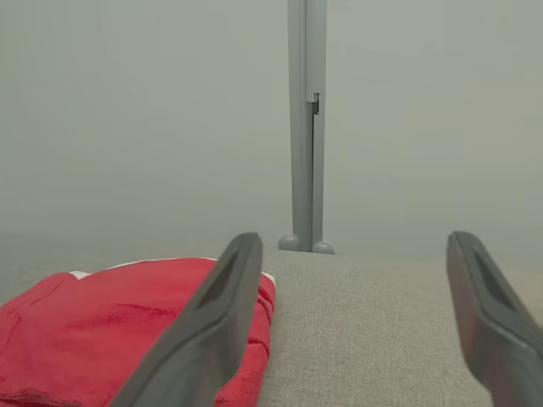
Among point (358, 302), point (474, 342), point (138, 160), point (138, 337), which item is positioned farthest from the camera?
point (138, 160)

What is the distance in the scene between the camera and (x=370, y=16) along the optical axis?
2.223ft

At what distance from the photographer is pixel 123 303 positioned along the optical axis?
316 millimetres

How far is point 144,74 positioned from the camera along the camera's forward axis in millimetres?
831

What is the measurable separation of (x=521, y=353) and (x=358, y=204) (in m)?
0.728

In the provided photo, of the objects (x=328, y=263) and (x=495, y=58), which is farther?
(x=495, y=58)

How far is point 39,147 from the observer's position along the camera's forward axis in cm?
94.1

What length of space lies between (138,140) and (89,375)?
65.8cm

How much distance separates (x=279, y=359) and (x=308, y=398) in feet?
0.140

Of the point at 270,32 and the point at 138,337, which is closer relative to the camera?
the point at 138,337

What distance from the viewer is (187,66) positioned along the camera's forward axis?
80.5 centimetres

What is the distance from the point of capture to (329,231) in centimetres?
82.1

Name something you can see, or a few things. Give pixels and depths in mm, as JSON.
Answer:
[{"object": "garment", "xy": [96, 343], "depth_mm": 293}]

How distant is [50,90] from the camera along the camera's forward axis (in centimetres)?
89.1

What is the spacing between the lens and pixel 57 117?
35.71 inches

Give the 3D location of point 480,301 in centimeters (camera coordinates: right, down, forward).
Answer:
(3.8, 1.8, 8.0)

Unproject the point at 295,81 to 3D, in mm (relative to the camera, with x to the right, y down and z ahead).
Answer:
(40, -203, 761)

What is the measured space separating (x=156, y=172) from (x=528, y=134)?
653mm
